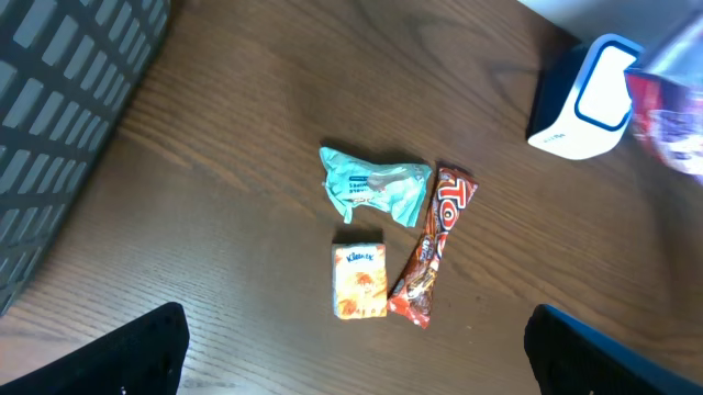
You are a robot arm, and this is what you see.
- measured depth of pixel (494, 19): 44 cm
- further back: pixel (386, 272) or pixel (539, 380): pixel (386, 272)
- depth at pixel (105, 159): 33 cm
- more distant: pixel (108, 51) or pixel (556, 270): pixel (556, 270)
